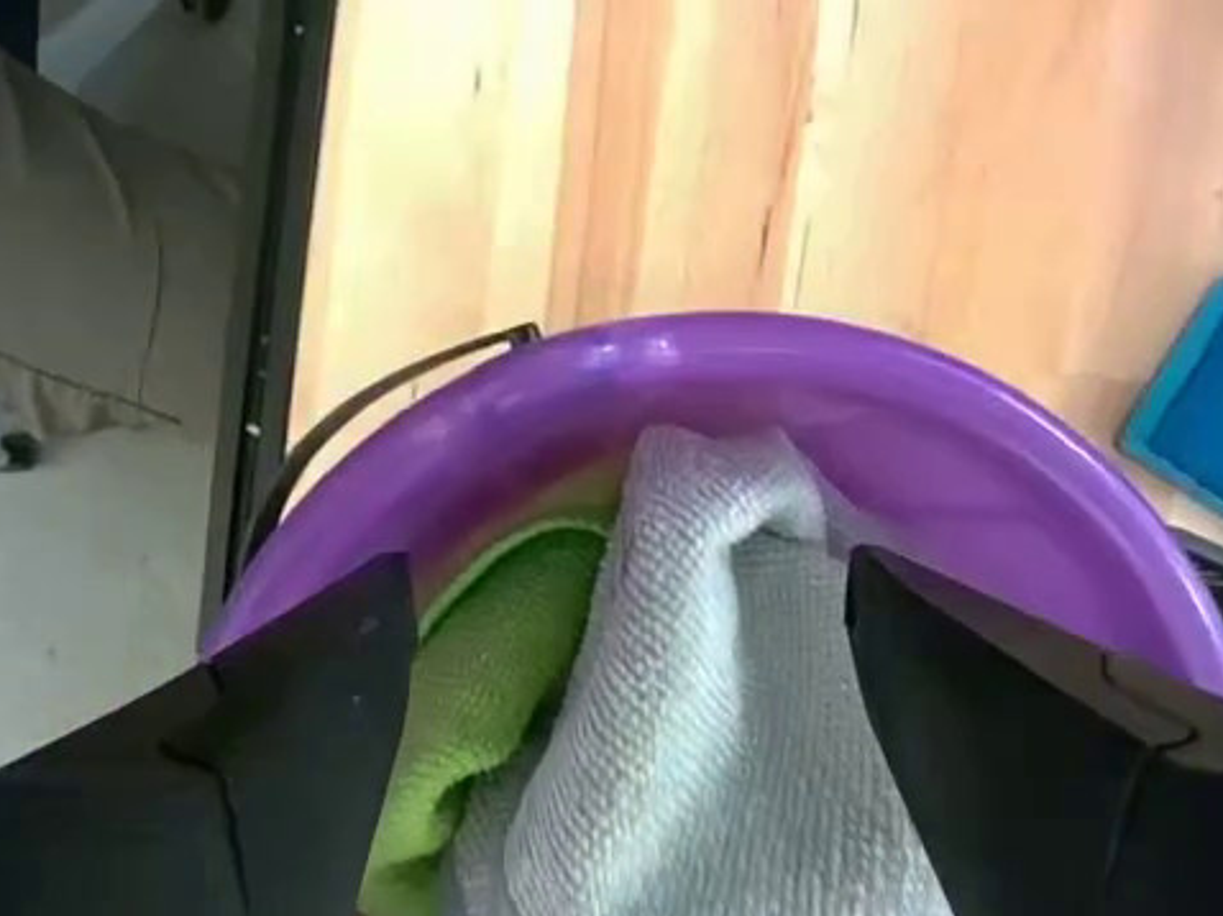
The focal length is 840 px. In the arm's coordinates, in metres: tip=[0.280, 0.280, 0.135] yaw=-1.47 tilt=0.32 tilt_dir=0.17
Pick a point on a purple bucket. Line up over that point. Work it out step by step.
Purple bucket: at (983, 474)
Spot straight below the gripper: (644, 577)
Gap right in the image ≈ 0.055 m
Gap up in the image ≈ 0.015 m
Image right, in the arm's axes = (cos(yaw), sin(yaw)) = (cos(-1.47), sin(-1.47)) = (0.101, -0.995)
Image up, in the arm's axes = (-sin(yaw), cos(yaw)) = (0.995, 0.101)
Move = gap right * image right + gap up * image up = 0.055 * (0.101, -0.995) + 0.015 * (0.995, 0.101) = (0.020, -0.053) m
Goal = tip + move = (0.280, 0.280) + (0.020, -0.053) = (0.300, 0.227) m
Distance to move = sqrt(0.020^2 + (-0.053)^2) = 0.057 m
Already lined up (within 0.02 m)? 0.057 >= 0.02, so no
